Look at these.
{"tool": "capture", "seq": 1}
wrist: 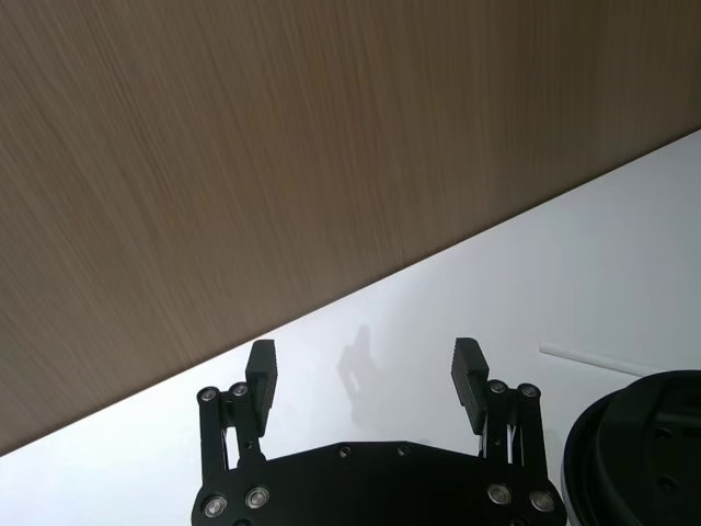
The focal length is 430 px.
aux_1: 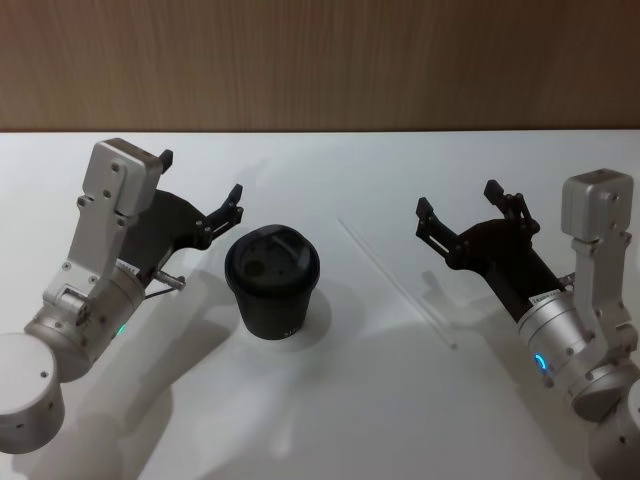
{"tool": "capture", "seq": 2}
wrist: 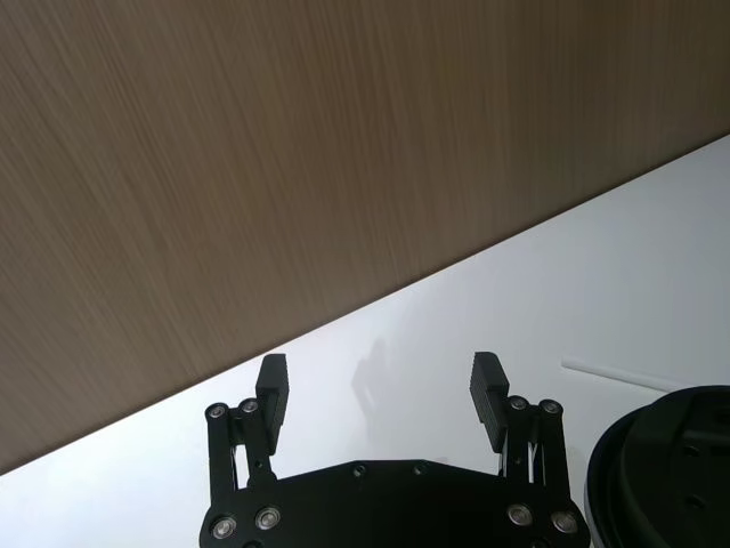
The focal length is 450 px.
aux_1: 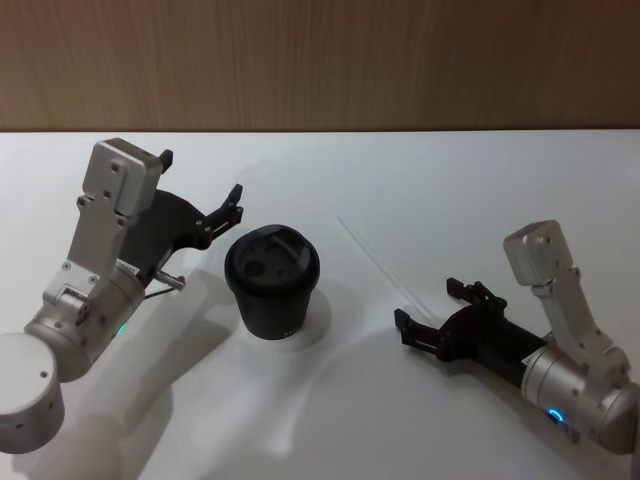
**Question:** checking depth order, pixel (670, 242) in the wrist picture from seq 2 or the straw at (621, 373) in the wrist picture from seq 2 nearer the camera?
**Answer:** The straw at (621, 373) in the wrist picture from seq 2.

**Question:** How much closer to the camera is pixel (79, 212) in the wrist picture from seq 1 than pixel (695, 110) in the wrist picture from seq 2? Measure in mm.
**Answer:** 244 mm.

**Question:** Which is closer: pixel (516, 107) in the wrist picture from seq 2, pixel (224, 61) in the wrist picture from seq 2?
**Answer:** Pixel (224, 61) in the wrist picture from seq 2.

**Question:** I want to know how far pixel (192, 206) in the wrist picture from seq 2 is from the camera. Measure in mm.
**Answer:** 332 mm.

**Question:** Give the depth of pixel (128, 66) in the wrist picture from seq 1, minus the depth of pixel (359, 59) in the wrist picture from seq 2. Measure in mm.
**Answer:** -61 mm.

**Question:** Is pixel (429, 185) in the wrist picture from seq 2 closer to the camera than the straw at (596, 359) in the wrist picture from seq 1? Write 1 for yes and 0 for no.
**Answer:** 0

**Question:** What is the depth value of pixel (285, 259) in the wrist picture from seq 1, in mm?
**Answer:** 392 mm.

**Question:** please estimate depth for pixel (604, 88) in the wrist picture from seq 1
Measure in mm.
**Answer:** 485 mm.

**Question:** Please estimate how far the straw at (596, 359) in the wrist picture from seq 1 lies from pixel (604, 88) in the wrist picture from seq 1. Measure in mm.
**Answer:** 348 mm.

